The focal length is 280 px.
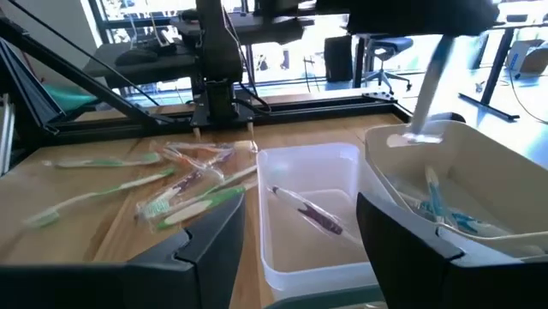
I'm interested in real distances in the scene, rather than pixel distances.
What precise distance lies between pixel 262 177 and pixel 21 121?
0.482m

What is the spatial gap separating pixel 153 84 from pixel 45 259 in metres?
0.682

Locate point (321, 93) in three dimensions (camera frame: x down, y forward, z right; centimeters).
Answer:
(-15.1, 69.5, 10.5)

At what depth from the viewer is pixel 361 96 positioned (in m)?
0.647

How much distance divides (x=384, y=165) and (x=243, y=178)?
0.646 feet

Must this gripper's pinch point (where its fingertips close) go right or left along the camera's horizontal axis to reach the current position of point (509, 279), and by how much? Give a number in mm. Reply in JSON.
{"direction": "right", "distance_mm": 27}

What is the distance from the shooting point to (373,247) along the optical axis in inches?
3.58

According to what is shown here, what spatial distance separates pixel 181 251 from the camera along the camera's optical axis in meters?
0.061

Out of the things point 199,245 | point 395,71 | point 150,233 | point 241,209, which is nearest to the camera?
point 199,245

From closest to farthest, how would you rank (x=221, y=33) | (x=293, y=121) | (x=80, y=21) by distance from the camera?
1. (x=221, y=33)
2. (x=293, y=121)
3. (x=80, y=21)

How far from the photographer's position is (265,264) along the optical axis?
0.204 metres

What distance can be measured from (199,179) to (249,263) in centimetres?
16.6

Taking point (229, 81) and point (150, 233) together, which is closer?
point (150, 233)

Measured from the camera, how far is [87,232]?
32.9 cm

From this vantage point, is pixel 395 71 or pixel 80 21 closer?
pixel 80 21

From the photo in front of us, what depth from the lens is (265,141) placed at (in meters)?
0.518

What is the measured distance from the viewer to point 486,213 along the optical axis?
1.042 feet

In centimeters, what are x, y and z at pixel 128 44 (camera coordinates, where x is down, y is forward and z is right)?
(-41.7, 104.2, -57.5)

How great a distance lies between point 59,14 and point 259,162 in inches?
140.01

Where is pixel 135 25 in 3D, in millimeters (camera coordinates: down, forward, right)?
(-1454, 3097, -1633)

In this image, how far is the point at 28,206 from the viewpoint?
0.377 m

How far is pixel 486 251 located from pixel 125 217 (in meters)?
0.382

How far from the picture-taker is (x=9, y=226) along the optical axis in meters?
0.344

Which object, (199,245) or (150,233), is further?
(150,233)

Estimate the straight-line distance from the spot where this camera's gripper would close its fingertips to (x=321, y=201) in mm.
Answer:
258

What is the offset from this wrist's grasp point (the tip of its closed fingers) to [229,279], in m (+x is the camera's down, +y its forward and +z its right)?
(0.019, -0.027, -0.026)

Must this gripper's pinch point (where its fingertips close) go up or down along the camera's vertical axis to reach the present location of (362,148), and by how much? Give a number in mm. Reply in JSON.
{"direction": "up", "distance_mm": 29}
